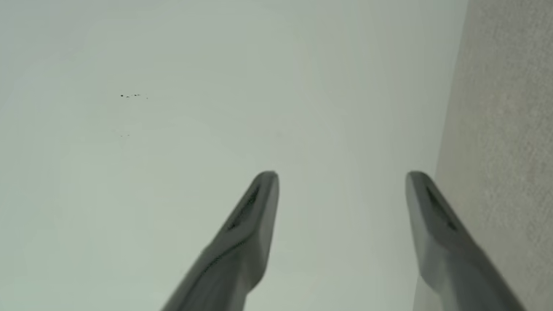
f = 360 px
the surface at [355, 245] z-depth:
32.4 inches
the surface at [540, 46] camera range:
7.4 inches
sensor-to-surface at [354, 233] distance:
31.5 inches
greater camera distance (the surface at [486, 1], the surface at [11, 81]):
the surface at [11, 81]
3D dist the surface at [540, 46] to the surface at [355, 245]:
27.4 inches
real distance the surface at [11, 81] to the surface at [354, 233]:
28.6 inches
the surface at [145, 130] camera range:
28.4 inches
